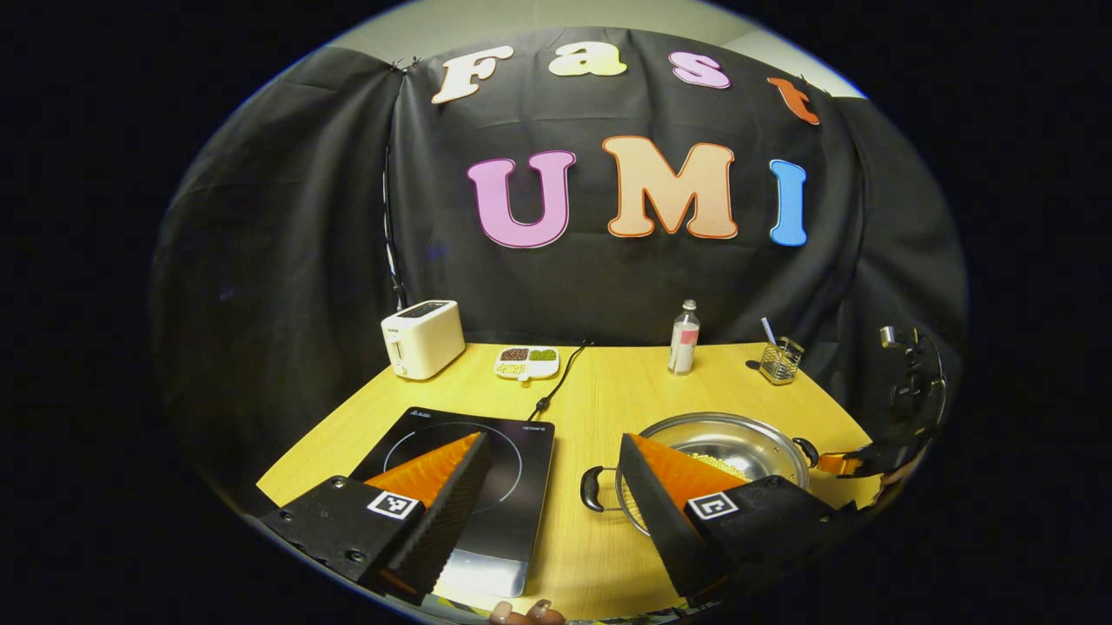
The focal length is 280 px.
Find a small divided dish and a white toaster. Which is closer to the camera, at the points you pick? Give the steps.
Small divided dish: pixel (526, 363), depth: about 65.0 cm
White toaster: pixel (422, 338), depth: about 58.0 cm
Comparison: 58.0 < 65.0
Closer to the camera: white toaster
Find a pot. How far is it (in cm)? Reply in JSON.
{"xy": [721, 443], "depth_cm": 31.7}
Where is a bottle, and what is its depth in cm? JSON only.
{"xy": [684, 337], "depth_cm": 57.1}
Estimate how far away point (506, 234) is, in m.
0.698
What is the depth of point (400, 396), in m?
0.516
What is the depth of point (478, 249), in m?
0.732
